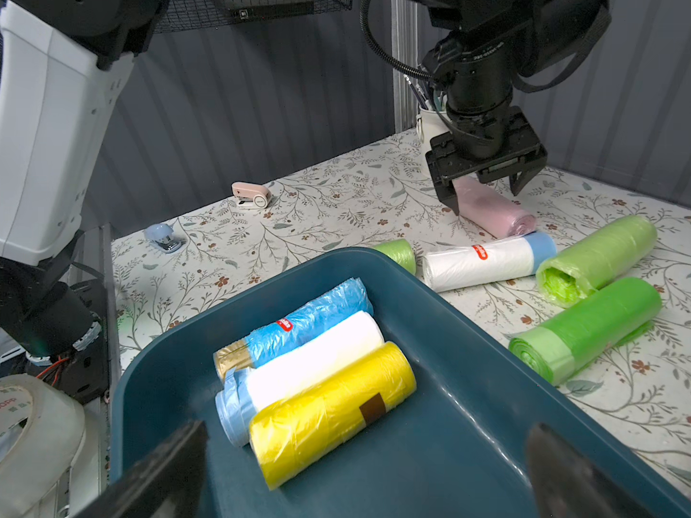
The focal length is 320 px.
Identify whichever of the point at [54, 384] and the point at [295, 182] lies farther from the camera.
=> point at [295, 182]
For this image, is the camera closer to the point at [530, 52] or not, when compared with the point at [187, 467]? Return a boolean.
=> false
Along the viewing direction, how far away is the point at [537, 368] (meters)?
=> 0.256
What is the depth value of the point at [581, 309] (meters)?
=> 0.280
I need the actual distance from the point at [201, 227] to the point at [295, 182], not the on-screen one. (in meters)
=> 0.200
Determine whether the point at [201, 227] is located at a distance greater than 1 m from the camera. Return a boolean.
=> false
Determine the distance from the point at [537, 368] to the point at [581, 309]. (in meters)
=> 0.075
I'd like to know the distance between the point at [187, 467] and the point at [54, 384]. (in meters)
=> 0.374
